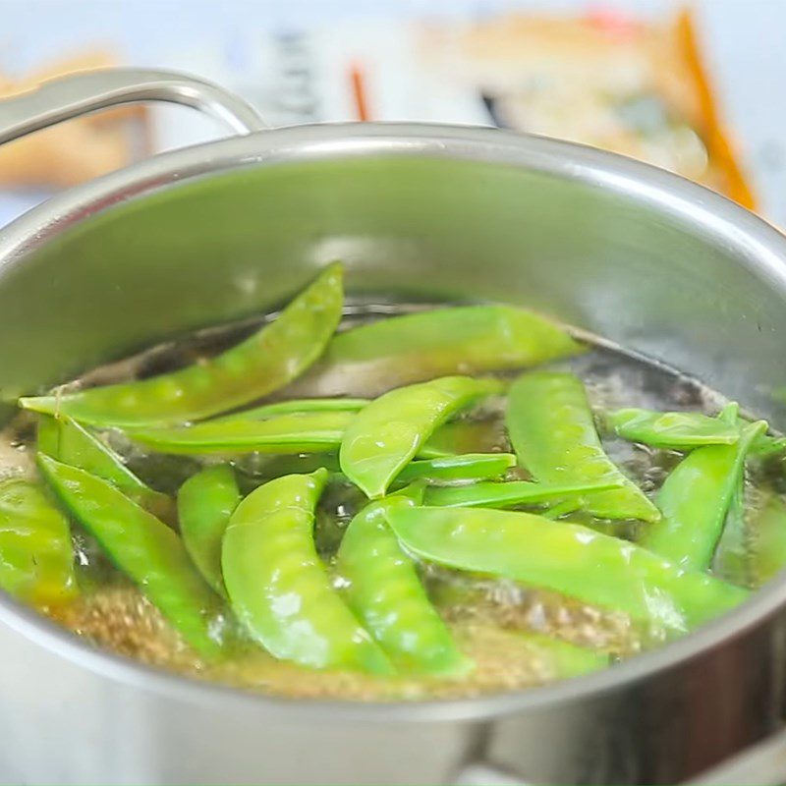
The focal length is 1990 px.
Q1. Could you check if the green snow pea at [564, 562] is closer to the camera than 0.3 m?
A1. No.

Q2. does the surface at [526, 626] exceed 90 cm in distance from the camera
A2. No.

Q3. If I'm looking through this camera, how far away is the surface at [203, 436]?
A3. 50.8 cm.

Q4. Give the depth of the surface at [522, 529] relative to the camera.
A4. 44.7 cm.

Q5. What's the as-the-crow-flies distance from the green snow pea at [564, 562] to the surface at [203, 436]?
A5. 11.5 cm.

